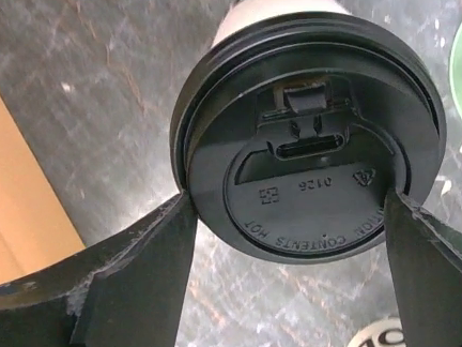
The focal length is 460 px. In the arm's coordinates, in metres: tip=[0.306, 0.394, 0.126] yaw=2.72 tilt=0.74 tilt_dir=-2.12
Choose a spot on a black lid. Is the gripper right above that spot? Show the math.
Black lid: pixel (307, 122)
Going straight down, the gripper lands at: (289, 202)
Offset right in the picture ≈ 0.004 m
Offset up in the picture ≈ 0.027 m
Picture right, in the arm's axes = (cos(yaw), sin(yaw)) = (cos(2.72), sin(2.72)) = (-0.912, 0.409)
Picture up, in the arm's axes = (-sin(yaw), cos(yaw)) = (-0.409, -0.912)
Move = offset right × picture right + offset up × picture up = 0.004 × (-0.912, 0.409) + 0.027 × (-0.409, -0.912) = (-0.015, -0.023) m
Target = tip + move = (0.306, 0.394) + (-0.015, -0.023) = (0.291, 0.371) m
Length of the move = √((-0.015)² + (-0.023)²) = 0.027 m
Lined up (within 0.02 m)? 0.027 ≥ 0.02, so no
